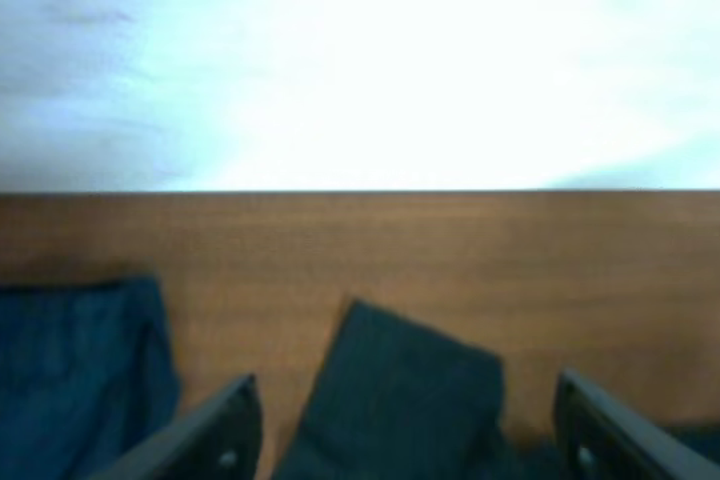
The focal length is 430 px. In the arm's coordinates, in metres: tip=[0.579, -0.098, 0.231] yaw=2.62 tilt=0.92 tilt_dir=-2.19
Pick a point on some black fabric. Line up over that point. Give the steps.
Black fabric: pixel (82, 388)
Where the gripper would land: (365, 433)
Gap right in the image ≈ -0.171 m
Gap up in the image ≈ 0.019 m
Image right, in the arm's axes = (cos(yaw), sin(yaw)) = (cos(2.62), sin(2.62)) = (-0.867, 0.498)
Image up, in the arm's axes = (-sin(yaw), cos(yaw)) = (-0.498, -0.867)
Move = gap right × image right + gap up × image up = -0.171 × (-0.867, 0.498) + 0.019 × (-0.498, -0.867) = (0.139, -0.102) m
New position = tip + move = (0.579, -0.098) + (0.139, -0.102) = (0.718, -0.200) m
Distance to move = √(0.139² + (-0.102)²) = 0.172 m
Lined up before the move (within 0.02 m)? 0.172 ≥ 0.02, so no
